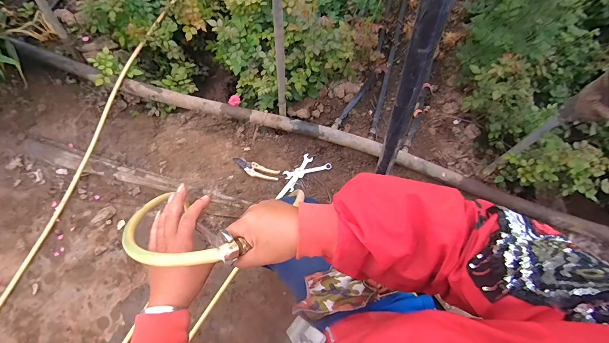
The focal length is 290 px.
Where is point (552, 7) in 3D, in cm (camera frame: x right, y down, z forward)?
(69.7, -46.2, 82.3)

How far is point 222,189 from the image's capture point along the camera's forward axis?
40.44 inches

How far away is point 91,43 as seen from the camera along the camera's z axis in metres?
1.16

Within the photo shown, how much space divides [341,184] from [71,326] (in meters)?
0.93

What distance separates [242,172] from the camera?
1.05 meters

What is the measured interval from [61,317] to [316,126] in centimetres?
97.2

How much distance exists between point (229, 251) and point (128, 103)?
1.12 meters

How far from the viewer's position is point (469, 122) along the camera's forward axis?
1140mm

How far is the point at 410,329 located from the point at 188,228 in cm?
28.8

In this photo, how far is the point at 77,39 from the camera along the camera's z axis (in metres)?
1.15

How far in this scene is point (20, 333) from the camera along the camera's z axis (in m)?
0.82

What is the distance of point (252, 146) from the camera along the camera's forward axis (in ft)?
3.64

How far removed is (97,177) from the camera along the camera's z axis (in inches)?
40.53

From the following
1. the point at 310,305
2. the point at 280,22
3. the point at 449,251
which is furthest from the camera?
the point at 280,22

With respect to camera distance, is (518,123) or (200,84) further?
(200,84)

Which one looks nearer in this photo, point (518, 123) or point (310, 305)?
point (310, 305)

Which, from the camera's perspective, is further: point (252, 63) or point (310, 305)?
point (252, 63)

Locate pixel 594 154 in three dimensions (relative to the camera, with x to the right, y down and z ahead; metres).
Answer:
(0.892, -0.052, 0.901)

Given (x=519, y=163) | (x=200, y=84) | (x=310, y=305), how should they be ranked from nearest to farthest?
(x=310, y=305), (x=519, y=163), (x=200, y=84)

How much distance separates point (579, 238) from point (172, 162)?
148.5 cm

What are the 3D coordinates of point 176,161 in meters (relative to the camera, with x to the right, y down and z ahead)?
(-0.471, -0.038, 1.077)

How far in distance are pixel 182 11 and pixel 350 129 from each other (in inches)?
32.83

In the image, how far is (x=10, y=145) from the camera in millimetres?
1045
